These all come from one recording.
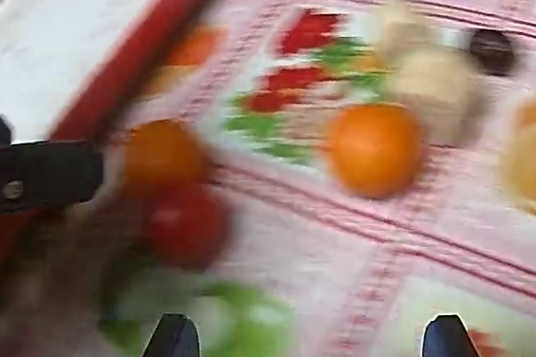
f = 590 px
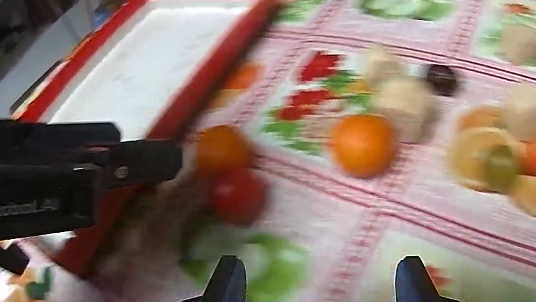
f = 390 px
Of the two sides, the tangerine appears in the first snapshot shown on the right.
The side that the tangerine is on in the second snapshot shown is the right.
